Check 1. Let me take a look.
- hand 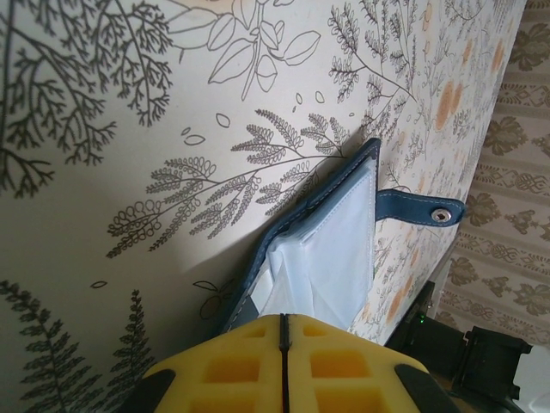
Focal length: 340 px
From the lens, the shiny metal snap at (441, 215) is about 0.17 meters away.
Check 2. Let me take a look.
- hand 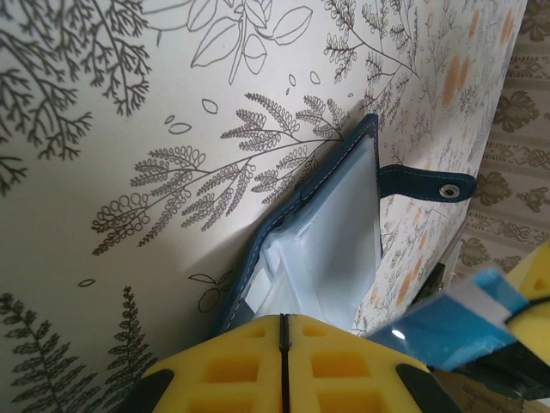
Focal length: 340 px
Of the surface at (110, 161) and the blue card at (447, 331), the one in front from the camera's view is the surface at (110, 161).
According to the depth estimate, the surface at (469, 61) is 0.30 meters from the camera.
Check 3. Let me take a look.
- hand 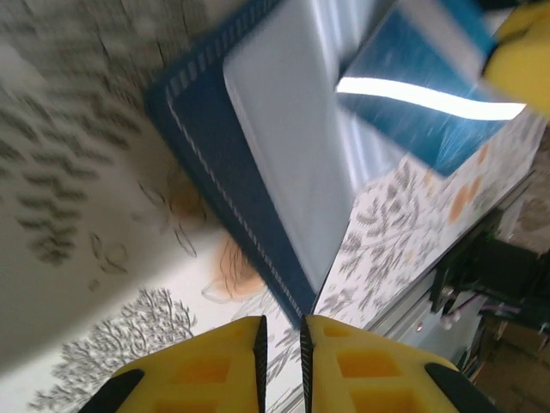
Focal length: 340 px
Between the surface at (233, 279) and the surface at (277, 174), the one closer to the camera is the surface at (277, 174).
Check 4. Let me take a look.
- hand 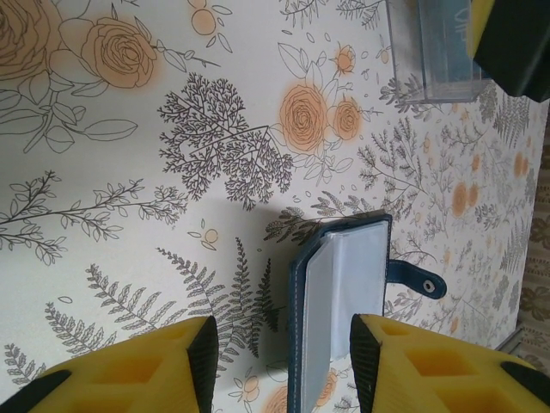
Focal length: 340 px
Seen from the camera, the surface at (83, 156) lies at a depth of 0.13 meters.
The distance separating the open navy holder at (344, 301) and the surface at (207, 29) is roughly 0.19 meters.
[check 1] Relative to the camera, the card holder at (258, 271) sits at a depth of 0.11 meters.
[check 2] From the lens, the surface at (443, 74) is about 0.24 meters away.
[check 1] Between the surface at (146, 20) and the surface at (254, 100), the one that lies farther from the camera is the surface at (254, 100).
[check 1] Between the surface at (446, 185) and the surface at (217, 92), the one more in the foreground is the surface at (217, 92).
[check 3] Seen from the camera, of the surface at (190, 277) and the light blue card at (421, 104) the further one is the light blue card at (421, 104).
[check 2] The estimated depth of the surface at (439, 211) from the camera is 0.39 meters.
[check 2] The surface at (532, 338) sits 0.13 meters from the camera.
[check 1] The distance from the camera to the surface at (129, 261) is 0.08 meters.
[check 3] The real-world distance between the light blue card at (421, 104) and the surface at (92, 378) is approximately 0.15 meters.
